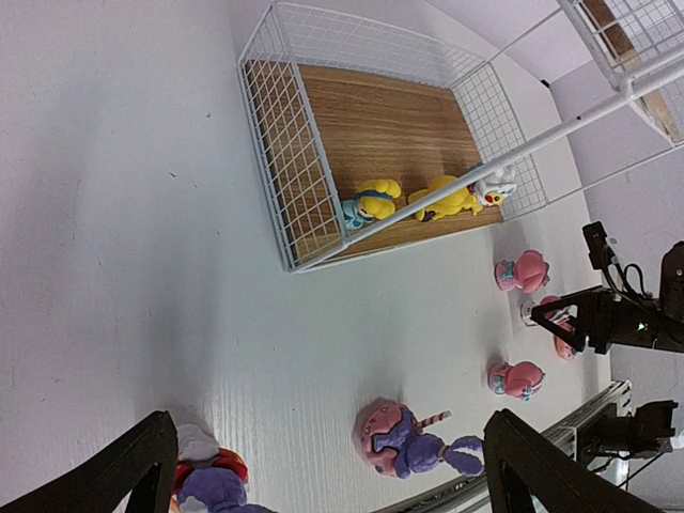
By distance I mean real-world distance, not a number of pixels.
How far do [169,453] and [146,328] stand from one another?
0.144 m

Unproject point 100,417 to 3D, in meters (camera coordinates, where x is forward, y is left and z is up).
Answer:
(0.180, 0.145, -0.105)

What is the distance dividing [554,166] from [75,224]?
0.737 metres

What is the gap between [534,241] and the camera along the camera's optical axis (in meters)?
0.479

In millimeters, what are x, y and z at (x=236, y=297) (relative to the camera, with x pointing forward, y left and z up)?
(248, 67, -33)

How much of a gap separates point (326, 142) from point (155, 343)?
212 millimetres

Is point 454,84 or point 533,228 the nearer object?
point 454,84

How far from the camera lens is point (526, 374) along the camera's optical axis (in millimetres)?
324

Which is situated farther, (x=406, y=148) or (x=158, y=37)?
(x=406, y=148)

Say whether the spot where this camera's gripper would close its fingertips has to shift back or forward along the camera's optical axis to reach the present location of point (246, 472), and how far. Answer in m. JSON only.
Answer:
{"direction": "forward", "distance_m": 0.076}

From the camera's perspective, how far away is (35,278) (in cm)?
17.9

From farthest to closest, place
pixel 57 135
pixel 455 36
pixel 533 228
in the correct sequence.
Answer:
pixel 455 36 → pixel 533 228 → pixel 57 135

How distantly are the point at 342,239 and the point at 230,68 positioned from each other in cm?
20.2

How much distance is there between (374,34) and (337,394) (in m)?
0.415

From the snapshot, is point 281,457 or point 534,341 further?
point 534,341

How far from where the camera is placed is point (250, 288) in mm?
255

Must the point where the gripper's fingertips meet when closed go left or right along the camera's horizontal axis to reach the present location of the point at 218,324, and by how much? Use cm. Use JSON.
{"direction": "left", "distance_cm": 7.7}

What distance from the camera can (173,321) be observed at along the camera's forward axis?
22.2cm

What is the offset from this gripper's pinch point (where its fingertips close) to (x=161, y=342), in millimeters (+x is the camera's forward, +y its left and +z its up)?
(121, 110, -7)

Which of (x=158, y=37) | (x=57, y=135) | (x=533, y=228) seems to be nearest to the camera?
(x=57, y=135)

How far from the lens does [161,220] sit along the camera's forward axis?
233 mm

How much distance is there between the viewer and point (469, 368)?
0.348 meters

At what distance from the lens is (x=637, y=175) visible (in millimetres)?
581

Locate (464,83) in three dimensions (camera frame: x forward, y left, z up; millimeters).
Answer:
(458, -189, 237)

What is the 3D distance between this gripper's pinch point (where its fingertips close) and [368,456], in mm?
194

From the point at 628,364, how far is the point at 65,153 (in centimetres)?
94.4

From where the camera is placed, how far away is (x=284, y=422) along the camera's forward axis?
9.48 inches
